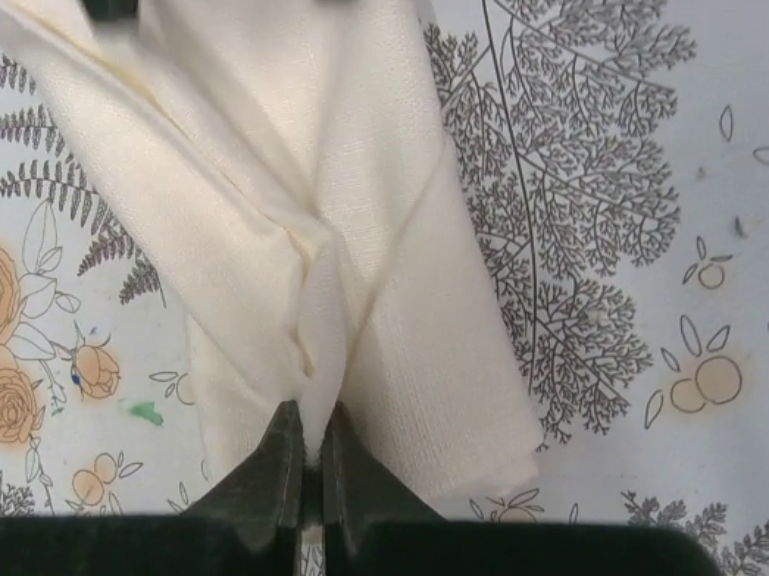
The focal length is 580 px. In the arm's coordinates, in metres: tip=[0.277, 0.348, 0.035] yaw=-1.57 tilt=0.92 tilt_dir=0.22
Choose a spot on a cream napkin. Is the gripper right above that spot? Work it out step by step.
Cream napkin: at (253, 125)
Where the gripper would land: (332, 409)
Gap right in the picture ~ -0.020 m
Gap up in the picture ~ 0.079 m
Picture right, in the arm's axes = (cos(yaw), sin(yaw)) = (cos(-1.57), sin(-1.57)) = (0.001, -1.000)
Picture up, in the arm's axes = (-sin(yaw), cos(yaw)) = (1.000, 0.001)
Move = gap right * picture right + gap up * picture up = -0.020 * (0.001, -1.000) + 0.079 * (1.000, 0.001) = (0.079, 0.020) m
Goal = tip + move = (0.277, 0.348) + (0.079, 0.020) = (0.356, 0.368) m
Distance to move = sqrt(0.079**2 + 0.020**2) = 0.081 m
Lined up (within 0.02 m)? 0.081 >= 0.02, so no
